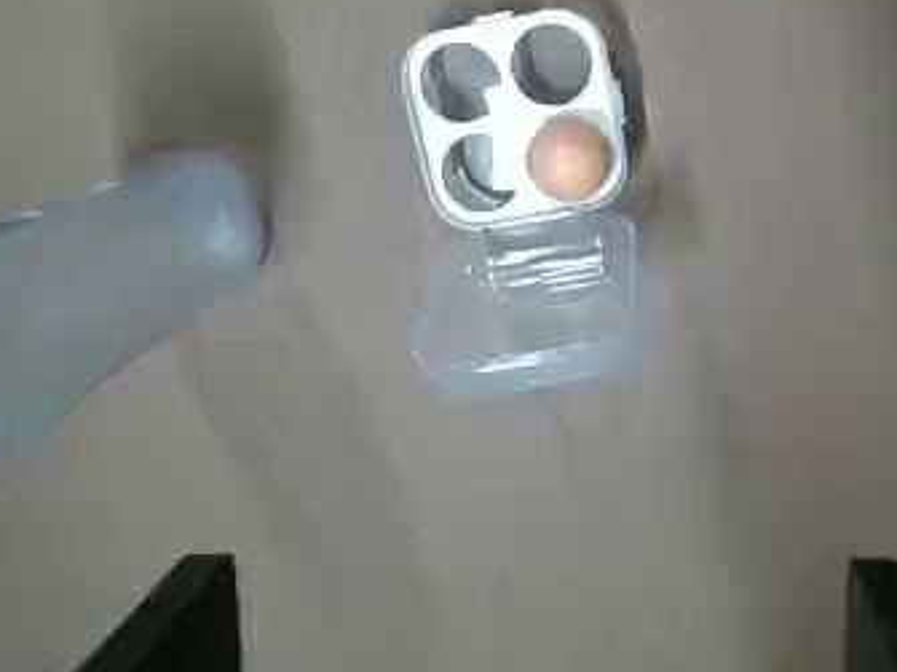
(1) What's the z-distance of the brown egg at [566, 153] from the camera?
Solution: 0.497 m
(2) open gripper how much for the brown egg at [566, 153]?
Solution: 0.039 m
